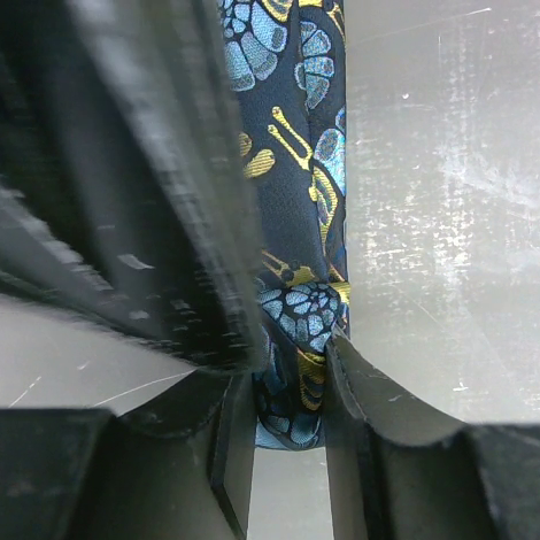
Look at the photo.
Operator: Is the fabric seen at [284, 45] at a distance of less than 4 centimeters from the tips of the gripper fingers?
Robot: no
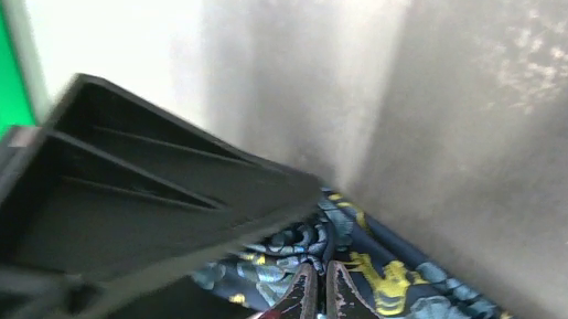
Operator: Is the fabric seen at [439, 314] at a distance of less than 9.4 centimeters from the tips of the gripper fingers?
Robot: yes
